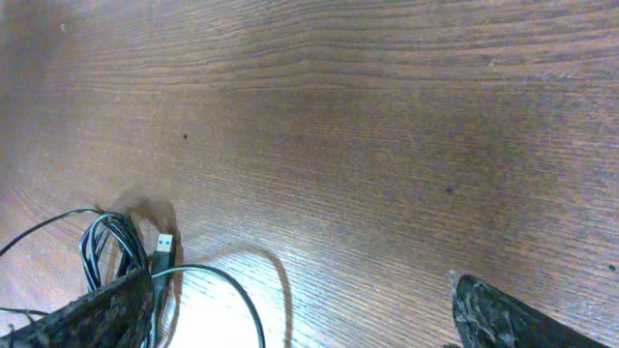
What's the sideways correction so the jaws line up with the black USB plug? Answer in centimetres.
10.7 to the left
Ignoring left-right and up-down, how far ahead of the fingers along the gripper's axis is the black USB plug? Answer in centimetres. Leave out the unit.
11.5
